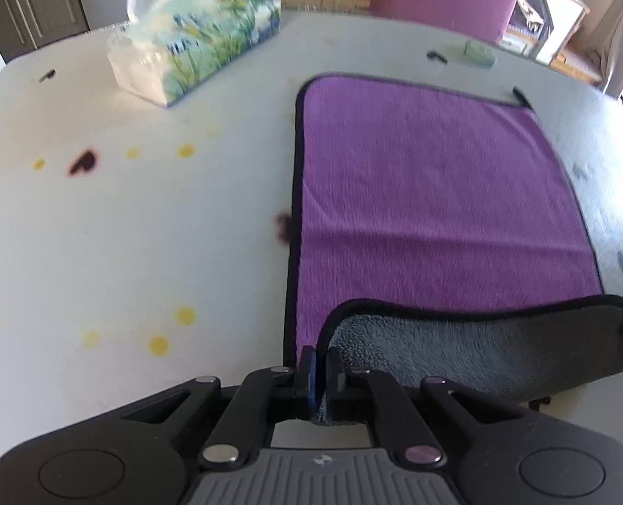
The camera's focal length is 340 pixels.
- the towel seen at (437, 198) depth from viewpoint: 0.25 meters
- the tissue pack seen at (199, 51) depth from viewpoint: 0.25 meters
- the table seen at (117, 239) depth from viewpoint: 0.22 meters
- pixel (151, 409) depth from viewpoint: 0.08 meters
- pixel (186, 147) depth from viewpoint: 0.26 meters
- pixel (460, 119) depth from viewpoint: 0.30 meters
